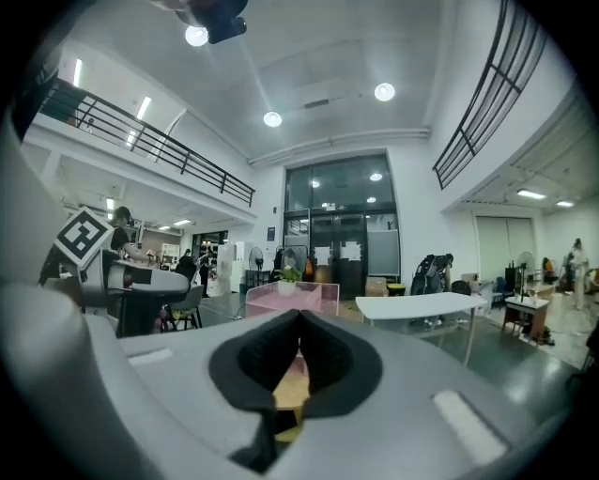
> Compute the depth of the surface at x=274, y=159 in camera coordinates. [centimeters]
473.8 cm
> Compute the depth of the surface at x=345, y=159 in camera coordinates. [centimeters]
428.2 cm
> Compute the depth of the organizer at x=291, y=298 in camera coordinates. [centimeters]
57.4 cm
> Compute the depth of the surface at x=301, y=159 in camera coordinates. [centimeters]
453.9 cm
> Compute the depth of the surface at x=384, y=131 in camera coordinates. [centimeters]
321.0 cm
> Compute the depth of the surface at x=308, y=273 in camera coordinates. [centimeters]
371.5 cm
